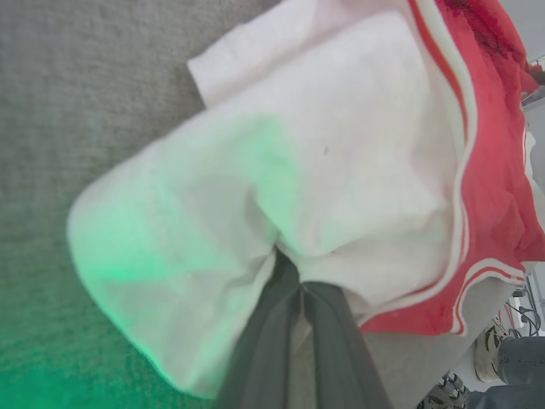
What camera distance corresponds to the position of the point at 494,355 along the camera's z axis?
69.7cm

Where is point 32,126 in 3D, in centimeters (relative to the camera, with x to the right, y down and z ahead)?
(-5.3, -1.7, 6.4)

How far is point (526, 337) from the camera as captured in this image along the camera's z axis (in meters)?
0.688

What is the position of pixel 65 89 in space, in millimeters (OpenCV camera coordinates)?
(-49, -27, 68)

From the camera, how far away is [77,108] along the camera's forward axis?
0.069 meters

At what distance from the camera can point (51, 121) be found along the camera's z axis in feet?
0.217

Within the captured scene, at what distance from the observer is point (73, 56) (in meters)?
0.069

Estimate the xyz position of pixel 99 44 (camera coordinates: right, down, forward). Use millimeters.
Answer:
(-44, -41, 73)

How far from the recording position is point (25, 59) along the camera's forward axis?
6.4cm

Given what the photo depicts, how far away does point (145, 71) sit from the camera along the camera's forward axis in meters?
0.078

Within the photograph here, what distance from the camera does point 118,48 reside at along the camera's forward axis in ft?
0.247

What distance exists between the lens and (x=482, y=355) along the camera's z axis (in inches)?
27.95
